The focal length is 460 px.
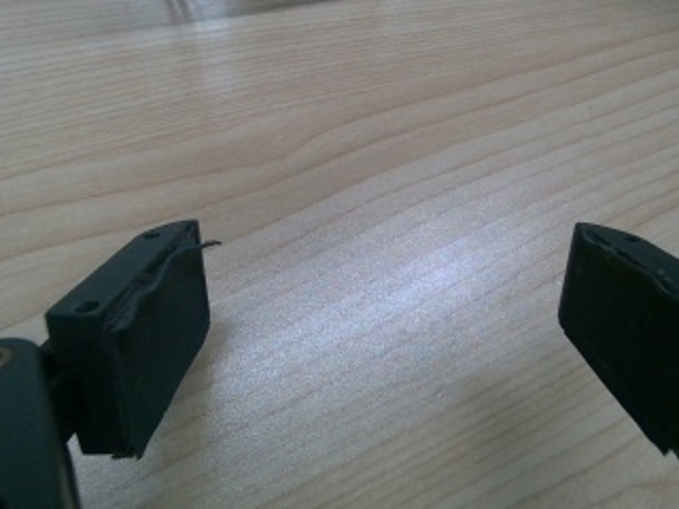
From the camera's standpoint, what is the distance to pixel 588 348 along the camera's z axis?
91mm

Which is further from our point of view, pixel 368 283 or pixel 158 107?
pixel 158 107

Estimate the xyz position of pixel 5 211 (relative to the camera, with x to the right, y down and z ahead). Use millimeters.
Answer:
(-87, -11, 122)

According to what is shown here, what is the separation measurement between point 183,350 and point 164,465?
2.9 cm

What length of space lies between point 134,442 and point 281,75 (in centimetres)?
12.9

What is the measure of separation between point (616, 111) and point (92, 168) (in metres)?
0.187

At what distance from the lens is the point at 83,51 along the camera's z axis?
0.506ft

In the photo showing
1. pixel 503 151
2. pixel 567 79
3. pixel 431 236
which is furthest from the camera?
pixel 567 79

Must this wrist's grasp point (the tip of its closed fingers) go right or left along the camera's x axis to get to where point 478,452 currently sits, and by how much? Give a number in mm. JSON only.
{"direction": "right", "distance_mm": 18}

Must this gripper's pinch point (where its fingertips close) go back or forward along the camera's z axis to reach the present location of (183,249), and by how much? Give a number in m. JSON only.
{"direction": "back", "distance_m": 0.025}

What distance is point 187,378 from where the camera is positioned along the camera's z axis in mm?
106

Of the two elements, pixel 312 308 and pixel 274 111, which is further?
pixel 274 111

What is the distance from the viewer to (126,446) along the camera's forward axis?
70 millimetres

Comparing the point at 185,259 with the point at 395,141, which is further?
the point at 395,141

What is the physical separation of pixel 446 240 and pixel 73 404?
0.329 ft

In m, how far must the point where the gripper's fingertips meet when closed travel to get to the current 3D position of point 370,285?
0.016

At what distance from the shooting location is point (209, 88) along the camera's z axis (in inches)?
6.04

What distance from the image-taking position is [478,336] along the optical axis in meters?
0.120

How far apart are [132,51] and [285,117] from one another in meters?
0.058

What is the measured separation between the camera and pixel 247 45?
167 mm

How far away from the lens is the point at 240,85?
0.156 m

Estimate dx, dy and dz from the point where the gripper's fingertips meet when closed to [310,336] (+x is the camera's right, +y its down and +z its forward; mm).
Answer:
(-21, 18, 4)

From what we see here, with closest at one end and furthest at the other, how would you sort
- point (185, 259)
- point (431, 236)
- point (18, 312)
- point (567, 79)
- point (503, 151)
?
point (185, 259) < point (18, 312) < point (431, 236) < point (503, 151) < point (567, 79)

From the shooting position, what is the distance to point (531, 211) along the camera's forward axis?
145mm

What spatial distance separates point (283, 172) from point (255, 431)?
0.074 meters

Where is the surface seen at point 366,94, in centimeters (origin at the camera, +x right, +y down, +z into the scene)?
(0.9, -5.6, 16.2)

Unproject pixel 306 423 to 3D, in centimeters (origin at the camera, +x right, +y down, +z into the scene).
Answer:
(-0.7, 3.8, 10.5)
